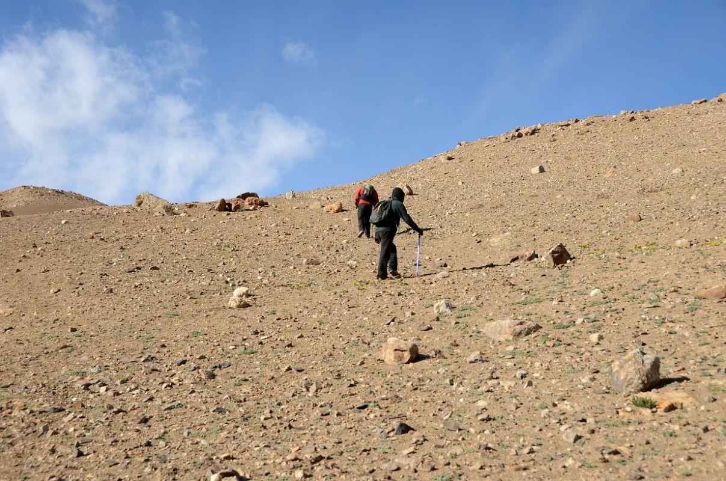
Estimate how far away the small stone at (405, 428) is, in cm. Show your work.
Opposite edges: (394, 434), (414, 429)
Actual span ≈ 22.5 cm
Apparent span = √((414 - 394)² + (434 - 429)²) = 21 px
Focal length ≈ 590 px
Distance from the camera = focal length · actual span / apparent span = 590 · 22.5 / 21 = 632.1 cm
